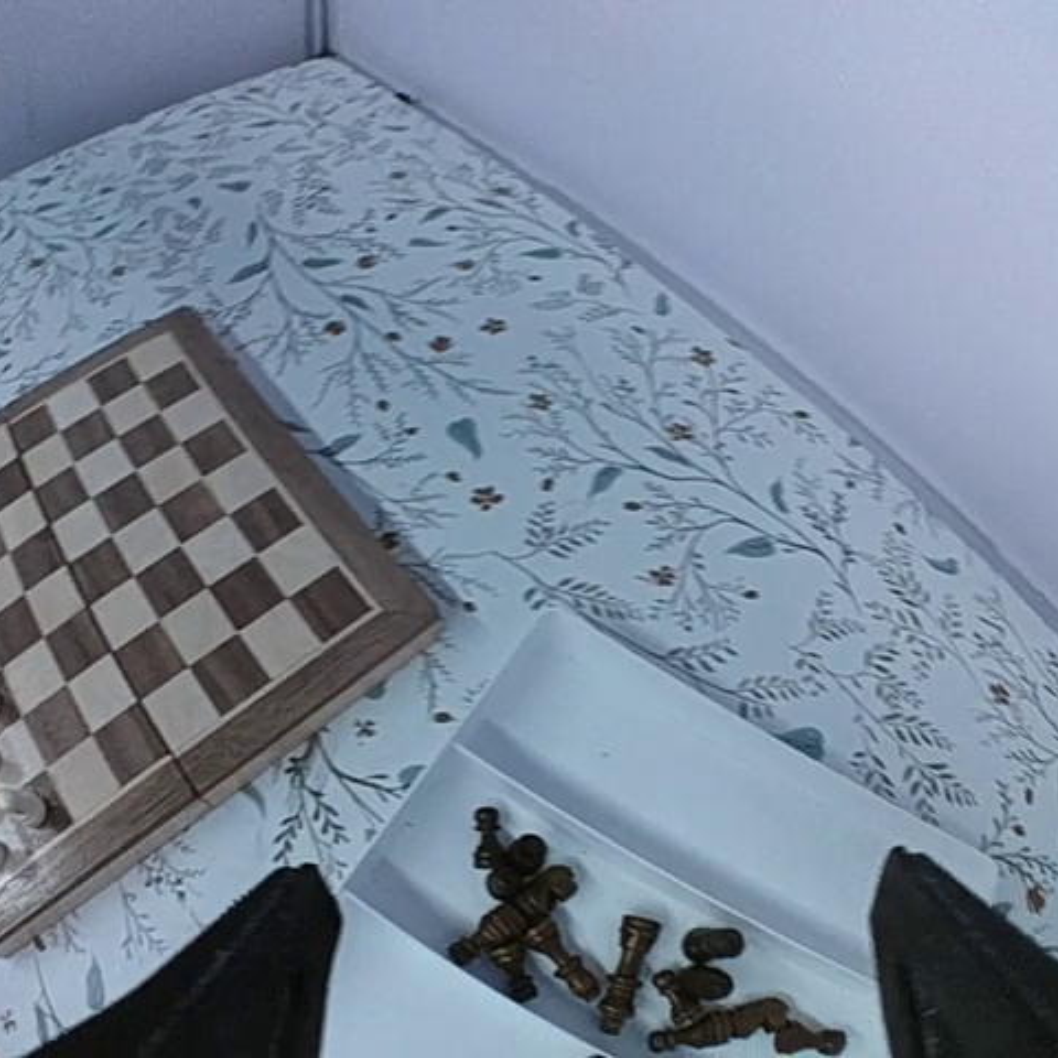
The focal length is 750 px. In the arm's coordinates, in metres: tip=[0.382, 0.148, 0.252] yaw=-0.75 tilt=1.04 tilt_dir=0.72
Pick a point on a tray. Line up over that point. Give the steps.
Tray: at (697, 770)
Where the gripper would land: (508, 950)
Gap right in the picture ≈ 0.090 m
Gap up in the picture ≈ 0.087 m
Picture right, in the arm's axes = (cos(yaw), sin(yaw)) = (cos(-0.75), sin(-0.75)) = (0.732, -0.682)
Picture up, in the arm's axes = (-sin(yaw), cos(yaw)) = (0.682, 0.732)
Move = gap right × picture right + gap up × picture up = 0.090 × (0.732, -0.682) + 0.087 × (0.682, 0.732) = (0.125, 0.002) m
Goal = tip + move = (0.382, 0.148) + (0.125, 0.002) = (0.507, 0.150) m
Length of the move = √(0.125² + 0.002²) = 0.125 m
Lined up before moving (within 0.02 m)? 0.125 ≥ 0.02, so no
